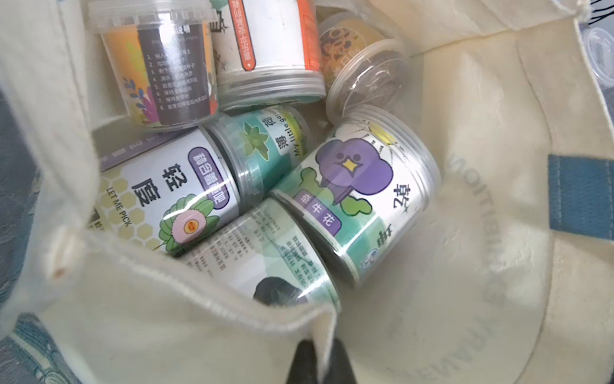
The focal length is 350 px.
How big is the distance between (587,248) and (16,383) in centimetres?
31.9

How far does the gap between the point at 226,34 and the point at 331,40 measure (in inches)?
2.74

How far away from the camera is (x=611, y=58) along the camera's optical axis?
39.5 centimetres

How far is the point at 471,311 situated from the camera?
0.189 m

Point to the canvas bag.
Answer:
[197,354]

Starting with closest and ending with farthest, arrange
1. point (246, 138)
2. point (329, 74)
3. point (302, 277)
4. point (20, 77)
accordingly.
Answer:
point (20, 77)
point (302, 277)
point (246, 138)
point (329, 74)

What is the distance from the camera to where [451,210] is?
0.209 m

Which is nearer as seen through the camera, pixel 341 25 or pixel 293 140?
pixel 293 140

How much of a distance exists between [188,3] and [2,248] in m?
0.187

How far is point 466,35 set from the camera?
183 mm

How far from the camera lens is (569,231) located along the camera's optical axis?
171 mm

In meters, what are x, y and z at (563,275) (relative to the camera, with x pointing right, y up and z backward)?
(0.124, -0.037, -0.171)

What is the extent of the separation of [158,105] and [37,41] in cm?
10.3

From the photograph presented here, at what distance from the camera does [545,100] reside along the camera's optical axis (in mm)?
167

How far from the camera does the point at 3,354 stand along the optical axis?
0.225 m

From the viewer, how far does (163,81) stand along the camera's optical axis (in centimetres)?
17.5

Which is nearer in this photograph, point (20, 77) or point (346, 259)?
point (20, 77)

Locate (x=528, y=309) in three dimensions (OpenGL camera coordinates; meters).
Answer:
(0.109, -0.053, -0.177)
